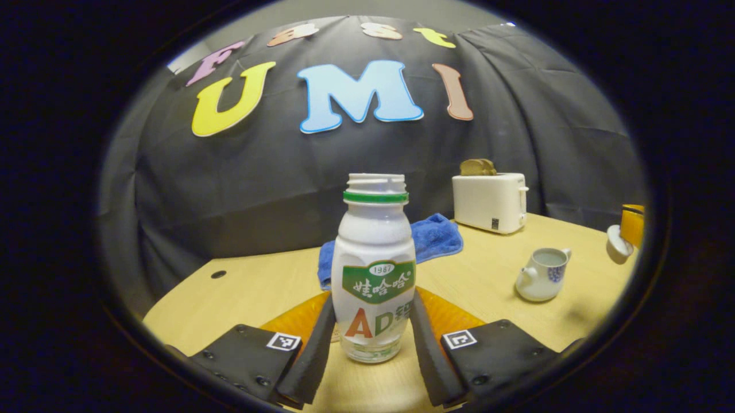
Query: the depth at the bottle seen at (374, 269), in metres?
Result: 0.09 metres from the camera.
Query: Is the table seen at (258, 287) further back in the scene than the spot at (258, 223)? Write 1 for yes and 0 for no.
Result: 0
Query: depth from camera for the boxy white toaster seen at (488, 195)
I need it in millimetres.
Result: Looks like 436 millimetres.
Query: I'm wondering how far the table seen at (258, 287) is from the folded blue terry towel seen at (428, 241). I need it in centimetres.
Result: Around 42 centimetres, point to point.
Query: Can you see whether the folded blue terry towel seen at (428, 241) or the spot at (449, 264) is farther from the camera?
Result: Farther: the folded blue terry towel seen at (428, 241)
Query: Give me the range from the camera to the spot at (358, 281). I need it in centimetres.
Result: It's 9 centimetres away.
